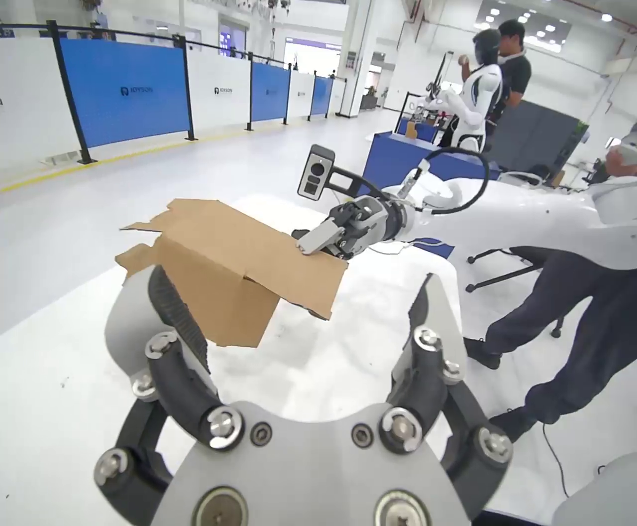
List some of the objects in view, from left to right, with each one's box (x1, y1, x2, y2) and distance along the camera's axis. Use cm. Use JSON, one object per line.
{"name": "blue barrier panel", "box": [61, 39, 189, 147], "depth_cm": 219.2}
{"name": "white barrier panel", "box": [188, 47, 250, 136], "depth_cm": 318.2}
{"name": "blue barrier panel", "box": [251, 63, 290, 122], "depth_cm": 400.4}
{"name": "white barrier panel", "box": [287, 71, 315, 118], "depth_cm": 482.0}
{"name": "blue barrier panel", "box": [311, 77, 333, 115], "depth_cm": 550.5}
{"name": "white barrier panel", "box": [328, 79, 345, 113], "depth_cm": 579.3}
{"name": "blue table", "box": [363, 132, 500, 258], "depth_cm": 123.2}
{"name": "white humanoid robot", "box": [416, 29, 502, 152], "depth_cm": 156.7}

